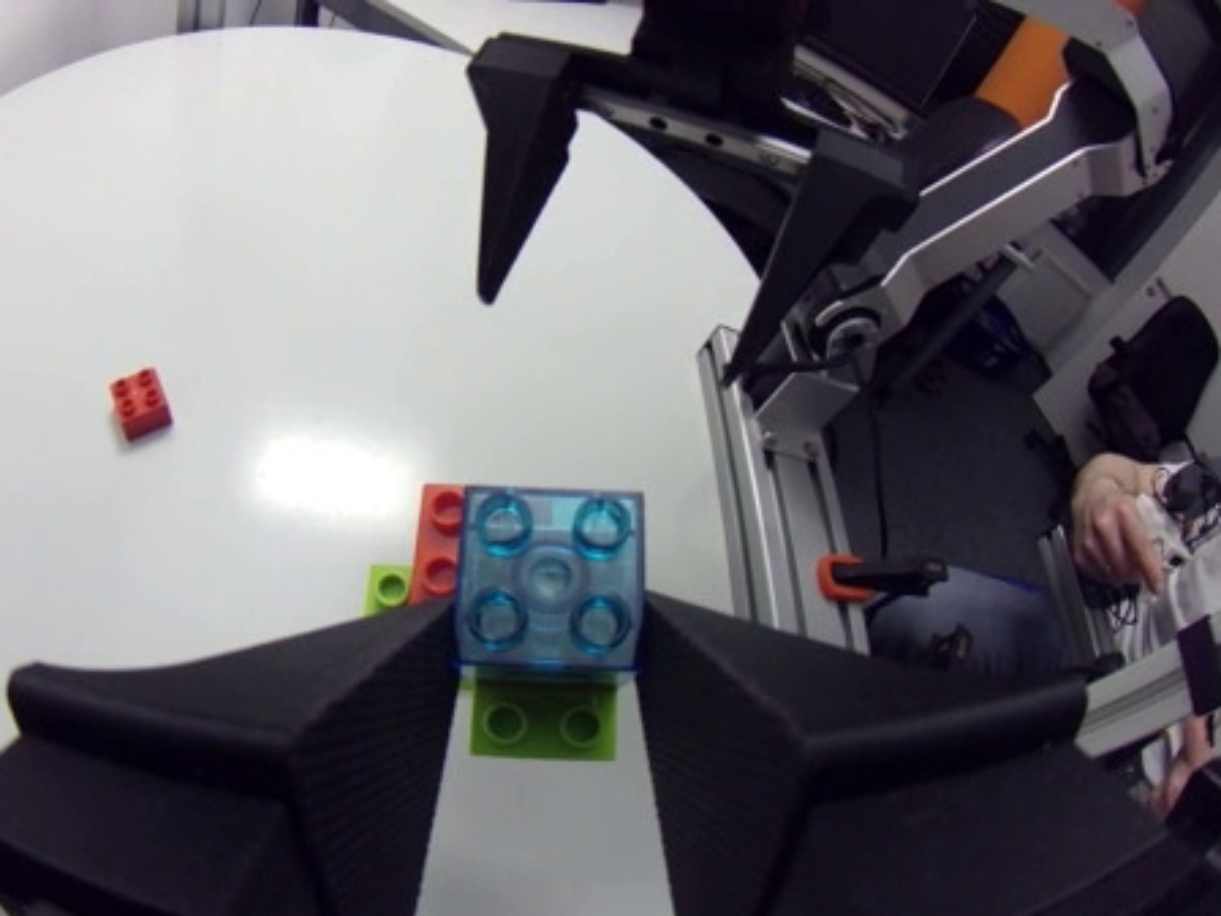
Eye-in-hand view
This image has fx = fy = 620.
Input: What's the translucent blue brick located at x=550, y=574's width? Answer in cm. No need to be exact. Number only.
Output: 3
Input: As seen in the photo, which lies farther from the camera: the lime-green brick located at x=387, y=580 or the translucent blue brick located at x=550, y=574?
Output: lime-green brick
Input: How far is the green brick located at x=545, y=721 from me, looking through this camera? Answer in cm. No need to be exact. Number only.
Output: 11
